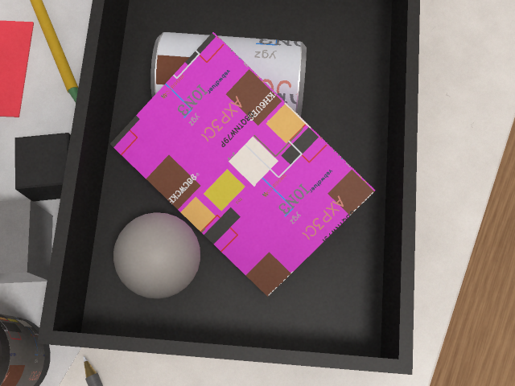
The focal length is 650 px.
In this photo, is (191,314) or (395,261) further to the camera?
(191,314)

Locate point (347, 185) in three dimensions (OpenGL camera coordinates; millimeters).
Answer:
(69, 6, -501)

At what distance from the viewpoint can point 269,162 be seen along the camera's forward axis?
0.505 meters

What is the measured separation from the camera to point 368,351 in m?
0.521

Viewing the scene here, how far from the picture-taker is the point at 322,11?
0.597 metres

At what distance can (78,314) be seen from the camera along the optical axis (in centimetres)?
51.5

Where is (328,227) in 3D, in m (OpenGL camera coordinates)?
(0.055, -0.027, -0.507)

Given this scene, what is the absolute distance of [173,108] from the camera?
0.506 metres

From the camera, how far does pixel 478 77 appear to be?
0.584 meters

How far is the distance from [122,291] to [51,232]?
0.260 feet

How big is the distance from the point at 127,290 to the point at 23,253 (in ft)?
0.292

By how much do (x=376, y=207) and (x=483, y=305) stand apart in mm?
741

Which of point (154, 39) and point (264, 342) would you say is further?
point (154, 39)

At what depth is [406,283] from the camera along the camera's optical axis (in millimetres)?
462

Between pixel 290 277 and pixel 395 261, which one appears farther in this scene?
pixel 290 277

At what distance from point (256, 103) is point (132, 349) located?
20.2 cm

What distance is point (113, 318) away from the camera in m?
0.528
